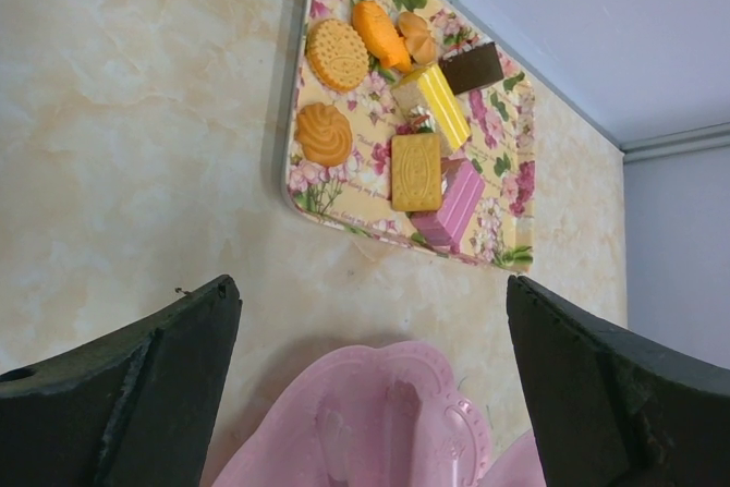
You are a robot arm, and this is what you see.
**Please indicate whether the rectangular biscuit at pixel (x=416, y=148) is to the right or left of the gripper jaws in the image. Format: JSON**
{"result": "right"}

**Answer with one object name: which is closer to the gripper's fingertips, the swirl cookie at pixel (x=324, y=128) or the yellow cake slice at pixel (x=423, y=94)? Format: JSON**
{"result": "swirl cookie"}

**Suppose the gripper extends 300mm forward. Do the fingertips end up beyond the point level with the rectangular biscuit? Format: JSON**
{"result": true}

